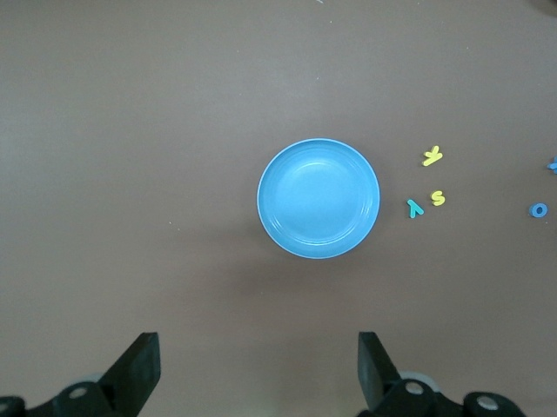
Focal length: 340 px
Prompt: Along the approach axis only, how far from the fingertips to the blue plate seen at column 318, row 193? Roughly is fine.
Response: 40 centimetres

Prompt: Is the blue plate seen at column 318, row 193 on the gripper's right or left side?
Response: right

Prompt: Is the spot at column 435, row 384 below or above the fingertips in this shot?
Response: below

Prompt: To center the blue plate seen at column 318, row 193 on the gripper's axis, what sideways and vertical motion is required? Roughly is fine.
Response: right by 7 centimetres, up by 6 centimetres

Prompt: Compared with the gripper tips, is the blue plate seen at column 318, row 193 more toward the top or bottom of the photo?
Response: top

